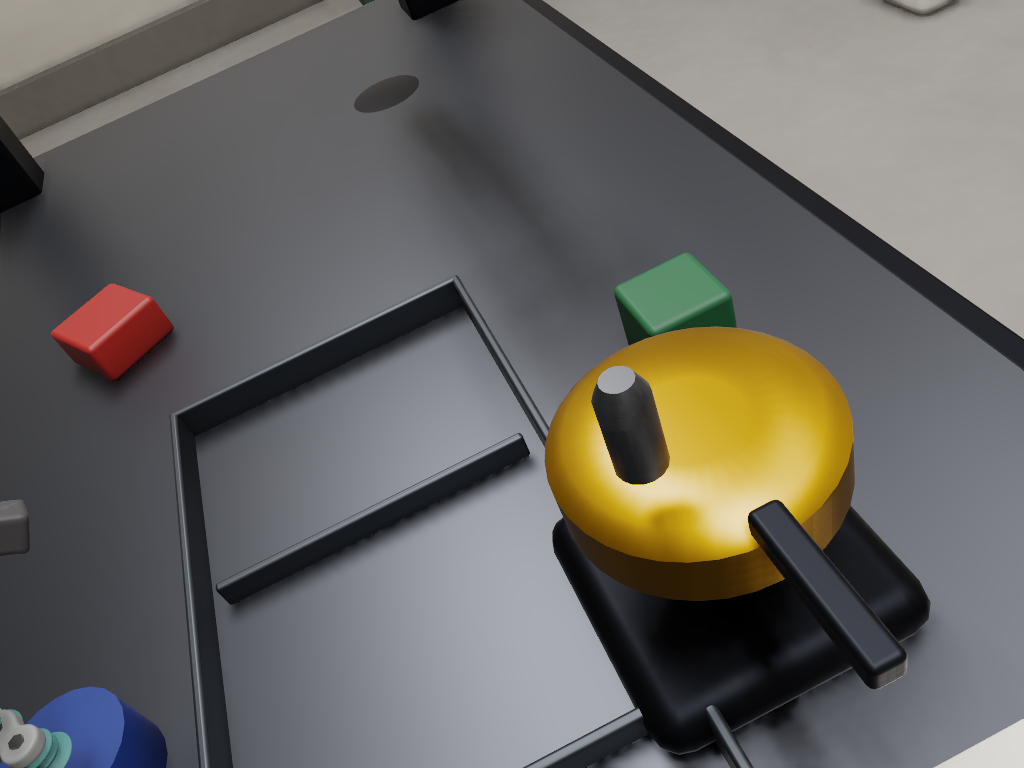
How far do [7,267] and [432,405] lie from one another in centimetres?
80.5

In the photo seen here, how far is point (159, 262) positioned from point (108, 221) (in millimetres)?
196

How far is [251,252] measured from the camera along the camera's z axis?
40.99 inches

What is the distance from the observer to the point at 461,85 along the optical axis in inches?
46.84

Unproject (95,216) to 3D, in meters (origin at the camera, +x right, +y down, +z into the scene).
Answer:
(-0.598, -0.240, 1.248)

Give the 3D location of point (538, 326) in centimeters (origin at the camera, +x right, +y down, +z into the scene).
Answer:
(2.4, -5.2, 79.0)

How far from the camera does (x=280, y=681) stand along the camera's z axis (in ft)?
1.994

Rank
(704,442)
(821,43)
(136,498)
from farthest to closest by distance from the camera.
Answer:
(821,43) → (136,498) → (704,442)

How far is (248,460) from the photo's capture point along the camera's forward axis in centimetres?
78.0

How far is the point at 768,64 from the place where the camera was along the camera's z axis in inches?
106.55

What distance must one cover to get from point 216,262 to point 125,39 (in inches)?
151.33

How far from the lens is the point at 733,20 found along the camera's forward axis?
2.976 metres

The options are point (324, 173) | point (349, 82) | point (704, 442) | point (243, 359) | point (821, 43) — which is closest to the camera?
point (704, 442)

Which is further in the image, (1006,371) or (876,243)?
(876,243)

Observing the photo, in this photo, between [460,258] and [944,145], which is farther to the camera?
[944,145]

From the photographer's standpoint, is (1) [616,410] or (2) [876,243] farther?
(2) [876,243]

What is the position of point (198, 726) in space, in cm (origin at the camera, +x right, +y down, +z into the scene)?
(-20.3, 22.2, 56.4)

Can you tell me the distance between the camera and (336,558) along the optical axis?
670mm

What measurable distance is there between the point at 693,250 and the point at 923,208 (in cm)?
151.0

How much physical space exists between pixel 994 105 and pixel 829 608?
233.1 centimetres

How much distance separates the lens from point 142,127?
1441mm

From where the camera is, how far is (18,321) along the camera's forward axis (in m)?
1.095

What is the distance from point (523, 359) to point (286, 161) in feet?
1.965
